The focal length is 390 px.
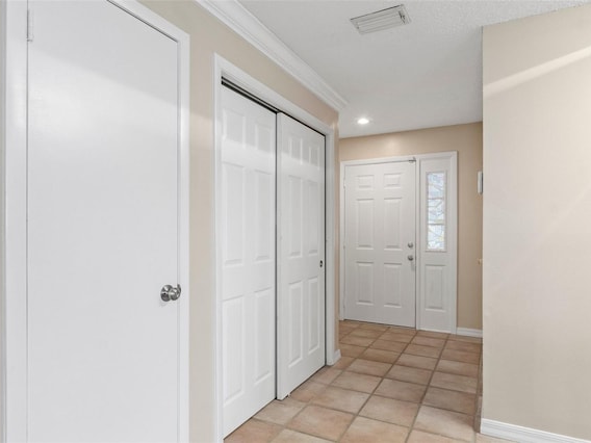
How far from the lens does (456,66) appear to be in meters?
2.81

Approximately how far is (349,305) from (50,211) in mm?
4233

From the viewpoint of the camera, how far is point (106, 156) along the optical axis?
1458 mm

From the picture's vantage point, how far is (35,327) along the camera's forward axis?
1.23m

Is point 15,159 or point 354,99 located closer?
point 15,159

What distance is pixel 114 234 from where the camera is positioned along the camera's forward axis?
1.49 metres

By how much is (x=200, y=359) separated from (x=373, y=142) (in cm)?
372

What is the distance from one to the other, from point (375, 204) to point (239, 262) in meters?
2.89

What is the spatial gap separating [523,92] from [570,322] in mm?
1289

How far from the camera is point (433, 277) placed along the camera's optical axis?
4.57 m

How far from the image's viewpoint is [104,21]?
144 centimetres

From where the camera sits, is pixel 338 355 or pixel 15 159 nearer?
pixel 15 159

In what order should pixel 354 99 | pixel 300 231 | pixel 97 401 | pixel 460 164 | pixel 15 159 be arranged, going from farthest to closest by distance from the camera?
pixel 460 164 > pixel 354 99 > pixel 300 231 > pixel 97 401 > pixel 15 159

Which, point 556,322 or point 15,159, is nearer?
point 15,159

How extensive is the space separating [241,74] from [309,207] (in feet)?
4.06

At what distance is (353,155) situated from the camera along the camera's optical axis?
5.03m

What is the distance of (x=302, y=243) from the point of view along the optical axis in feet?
9.93

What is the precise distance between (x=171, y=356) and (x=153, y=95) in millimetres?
1131

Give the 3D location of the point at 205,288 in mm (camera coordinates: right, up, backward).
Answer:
(-445, -333, -1937)

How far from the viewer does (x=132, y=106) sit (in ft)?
5.11

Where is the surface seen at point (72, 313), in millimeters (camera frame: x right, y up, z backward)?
(-759, -313, -1337)

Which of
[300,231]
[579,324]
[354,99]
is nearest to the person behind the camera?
[579,324]

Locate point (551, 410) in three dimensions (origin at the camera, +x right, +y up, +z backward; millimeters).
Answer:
(1397, -1028, -2102)
